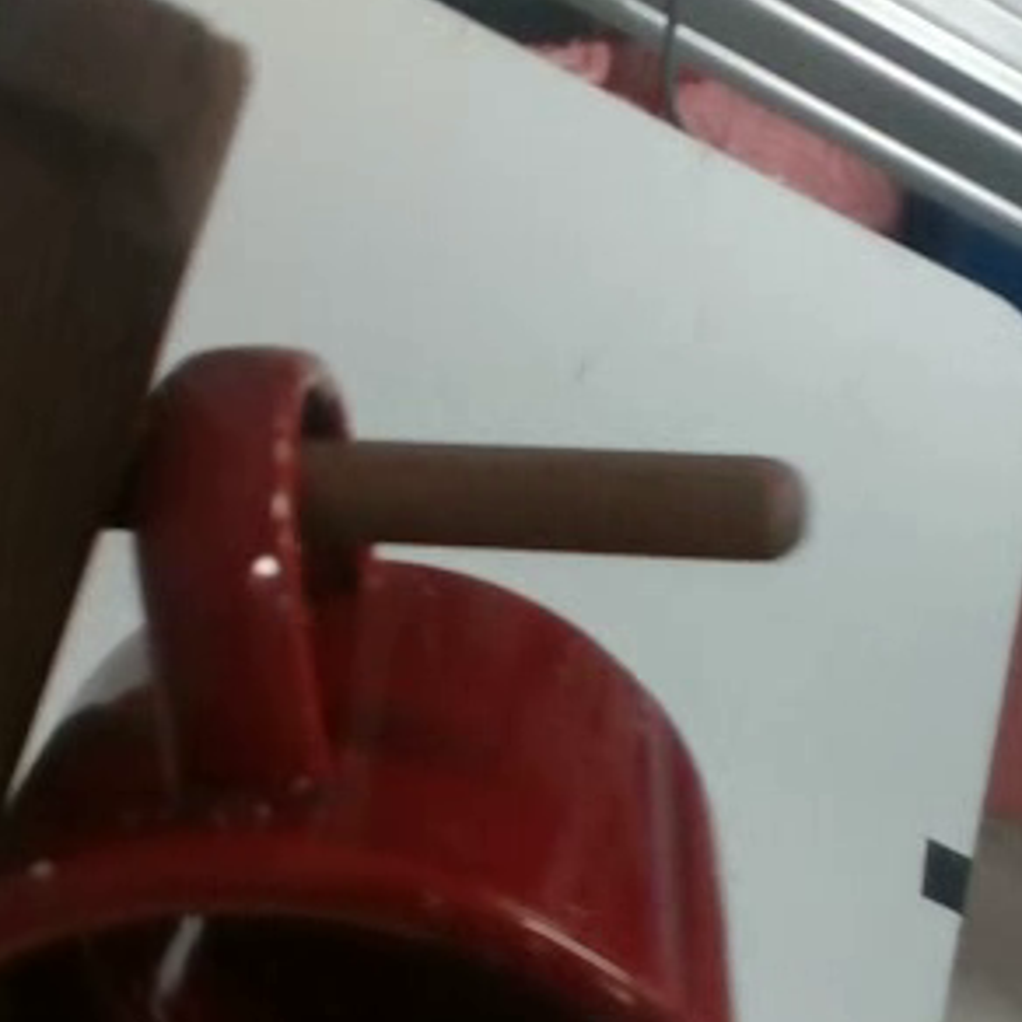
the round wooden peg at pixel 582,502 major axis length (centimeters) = 4.6
